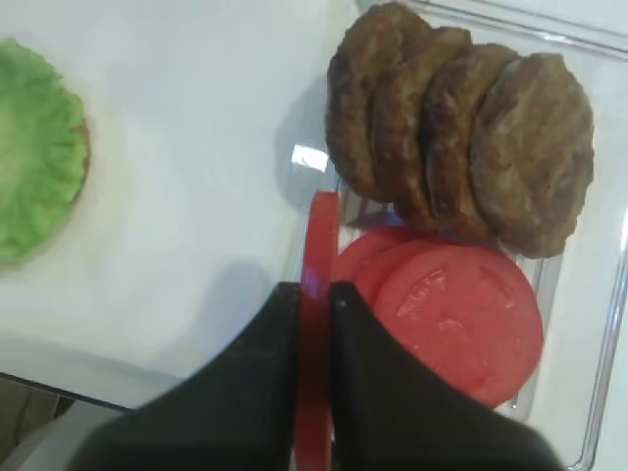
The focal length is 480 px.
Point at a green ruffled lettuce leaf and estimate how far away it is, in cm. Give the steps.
Pixel: (44, 147)
Endpoints: (44, 59), (44, 241)
Span in pixels = 241 - 59 = 182 px
Actual span: about 9.5 cm
Depth = focal length * actual span / span in pixels = 480 * 9.5 / 182 = 25.1 cm
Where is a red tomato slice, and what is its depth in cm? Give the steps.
Pixel: (458, 306)
Endpoints: (405, 263), (535, 365)
Span in pixels = sqrt((535 - 405)^2 + (365 - 263)^2) = 165 px
Actual span: about 8.3 cm
Depth = focal length * actual span / span in pixels = 480 * 8.3 / 165 = 24.1 cm
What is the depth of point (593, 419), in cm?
25.1
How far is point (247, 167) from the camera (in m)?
0.263
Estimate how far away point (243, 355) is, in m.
0.082
